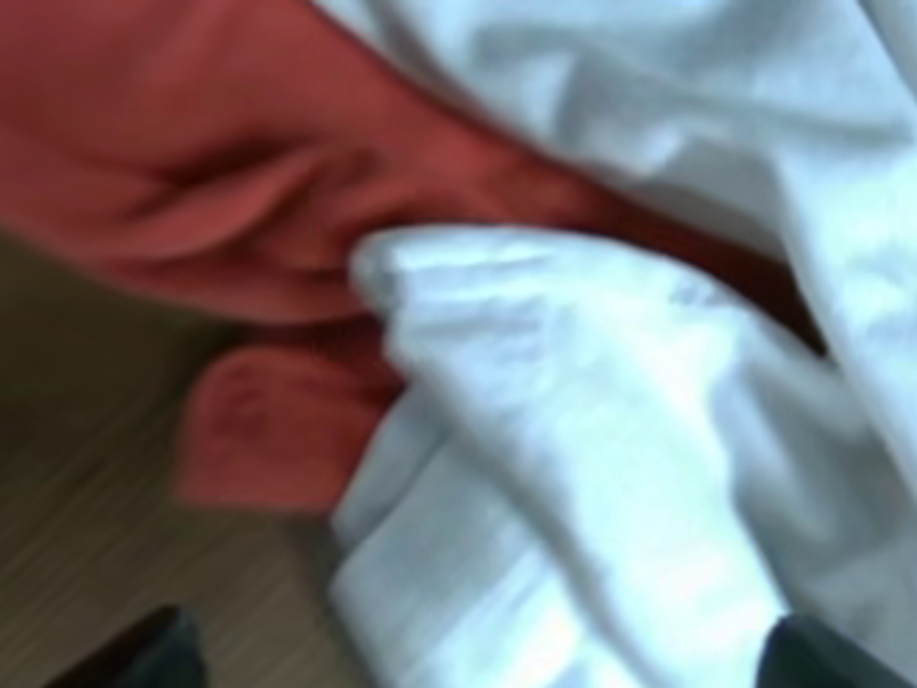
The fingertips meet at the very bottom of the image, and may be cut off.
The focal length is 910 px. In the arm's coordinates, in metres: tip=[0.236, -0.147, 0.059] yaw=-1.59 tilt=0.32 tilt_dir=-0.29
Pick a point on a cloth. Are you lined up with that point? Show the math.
Cloth: at (32, 34)
Where the gripper would land: (451, 496)
Error right in the picture ≈ -0.063 m
Error up in the picture ≈ 0.073 m
Picture right, in the arm's axes = (cos(yaw), sin(yaw)) = (cos(-1.59), sin(-1.59)) = (-0.019, -1.000)
Picture up, in the arm's axes = (-sin(yaw), cos(yaw)) = (1.000, -0.019)
Move = error right × picture right + error up × picture up = -0.063 × (-0.019, -1.000) + 0.073 × (1.000, -0.019) = (0.074, 0.062) m
Goal = tip + move = (0.236, -0.147) + (0.074, 0.062) = (0.310, -0.085) m
Length of the move = √(0.074² + 0.062²) = 0.097 m
Lined up (within 0.02 m)? 0.097 ≥ 0.02, so no
